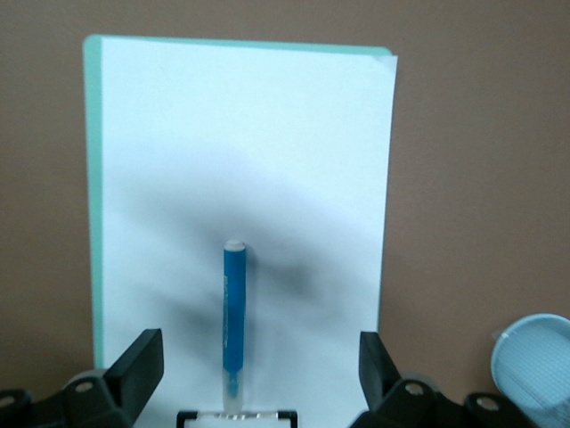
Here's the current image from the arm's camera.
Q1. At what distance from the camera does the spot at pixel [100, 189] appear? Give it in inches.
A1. 10.0 inches

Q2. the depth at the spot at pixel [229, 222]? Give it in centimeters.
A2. 25.9 centimeters

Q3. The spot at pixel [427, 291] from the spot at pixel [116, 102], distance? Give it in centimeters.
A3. 27.6 centimeters

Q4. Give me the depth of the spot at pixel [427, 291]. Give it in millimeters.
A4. 273 millimeters

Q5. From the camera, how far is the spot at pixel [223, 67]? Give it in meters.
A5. 0.248 meters

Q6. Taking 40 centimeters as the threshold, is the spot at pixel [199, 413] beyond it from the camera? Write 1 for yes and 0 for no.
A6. 0

